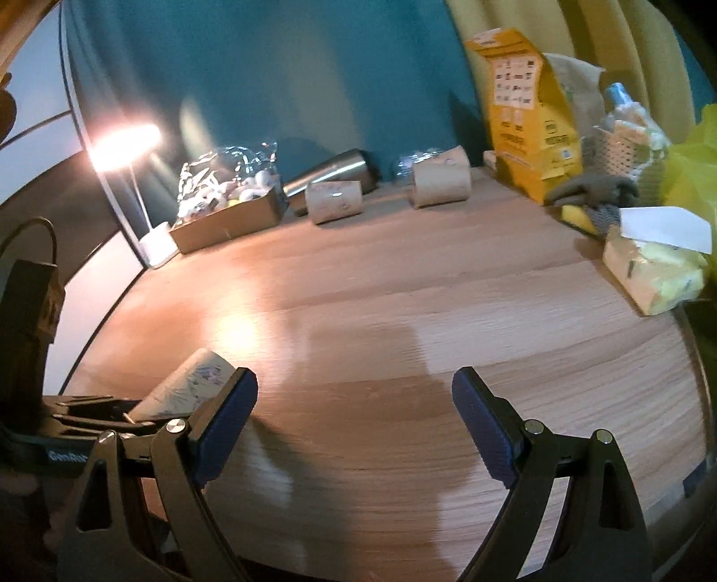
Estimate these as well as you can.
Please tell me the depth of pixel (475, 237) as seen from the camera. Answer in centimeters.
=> 30.5
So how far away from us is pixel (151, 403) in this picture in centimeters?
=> 13.2
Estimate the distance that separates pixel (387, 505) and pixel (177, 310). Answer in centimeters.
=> 38.7
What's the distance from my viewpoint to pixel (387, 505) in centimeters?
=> 12.8
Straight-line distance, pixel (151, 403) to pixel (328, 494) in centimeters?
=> 12.7
